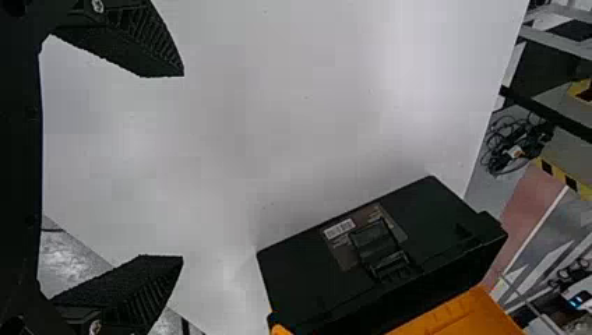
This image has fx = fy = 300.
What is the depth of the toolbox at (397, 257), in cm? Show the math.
Real span ≈ 33.2 cm
Edges: (273, 313), (490, 216)
Apparent span = √((490 − 273)² + (313 − 216)²) = 238 px
Depth = focal length × real span / apparent span = 300 × 33.2 / 238 = 41.8 cm
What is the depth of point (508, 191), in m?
2.617
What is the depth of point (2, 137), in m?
0.093
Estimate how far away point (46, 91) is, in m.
0.237
